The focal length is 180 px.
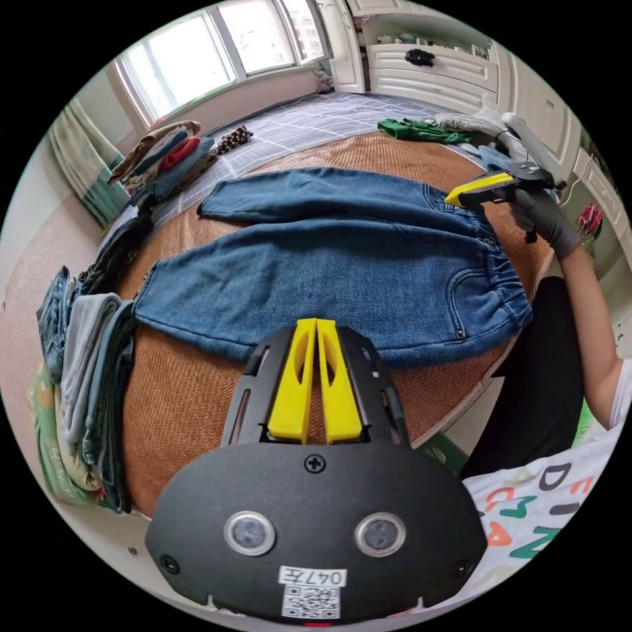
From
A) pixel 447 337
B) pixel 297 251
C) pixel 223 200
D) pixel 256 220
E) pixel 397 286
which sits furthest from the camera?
pixel 223 200

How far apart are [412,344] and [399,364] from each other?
0.097ft

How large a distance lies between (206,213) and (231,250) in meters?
0.281

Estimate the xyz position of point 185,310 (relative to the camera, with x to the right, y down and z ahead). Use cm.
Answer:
(-23.9, -2.0, 28.1)

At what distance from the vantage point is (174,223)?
47.6 centimetres

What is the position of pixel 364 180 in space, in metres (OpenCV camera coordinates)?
(0.111, -0.340, 0.364)

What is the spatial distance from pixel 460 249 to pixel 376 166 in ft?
1.273

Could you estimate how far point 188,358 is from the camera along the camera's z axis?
0.892ft

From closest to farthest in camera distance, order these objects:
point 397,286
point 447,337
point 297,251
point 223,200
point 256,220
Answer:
point 447,337
point 397,286
point 297,251
point 256,220
point 223,200

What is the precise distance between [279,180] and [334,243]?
0.328 m

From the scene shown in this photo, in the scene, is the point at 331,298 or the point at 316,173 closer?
the point at 331,298

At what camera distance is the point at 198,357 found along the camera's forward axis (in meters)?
0.269

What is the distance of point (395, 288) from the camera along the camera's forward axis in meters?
0.248

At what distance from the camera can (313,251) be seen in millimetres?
285

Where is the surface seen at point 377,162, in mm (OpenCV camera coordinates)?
(184, -496, 432)

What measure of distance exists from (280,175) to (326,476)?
2.010 ft

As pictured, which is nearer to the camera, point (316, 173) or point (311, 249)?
point (311, 249)

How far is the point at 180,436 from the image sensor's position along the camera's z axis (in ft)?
0.711

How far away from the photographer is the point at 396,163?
0.419 metres

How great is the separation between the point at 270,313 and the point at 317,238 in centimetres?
14.3

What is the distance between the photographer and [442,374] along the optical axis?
0.220 meters

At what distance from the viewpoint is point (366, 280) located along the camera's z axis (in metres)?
0.256

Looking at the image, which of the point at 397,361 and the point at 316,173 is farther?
the point at 316,173
